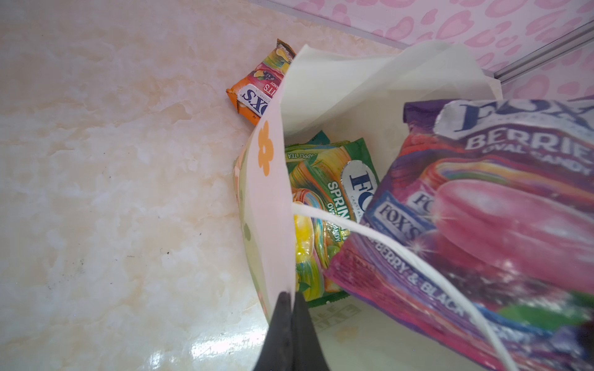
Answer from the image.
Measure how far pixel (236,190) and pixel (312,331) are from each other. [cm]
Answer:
26.9 centimeters.
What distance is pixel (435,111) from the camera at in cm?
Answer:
11.1 centimeters.
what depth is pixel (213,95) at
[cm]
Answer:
33.2 centimeters.
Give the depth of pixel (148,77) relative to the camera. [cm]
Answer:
30.5 centimeters.
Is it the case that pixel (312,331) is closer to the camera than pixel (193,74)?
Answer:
Yes.
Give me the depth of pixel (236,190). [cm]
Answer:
32.1 centimeters.
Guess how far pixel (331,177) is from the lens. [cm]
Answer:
22.2 centimeters.
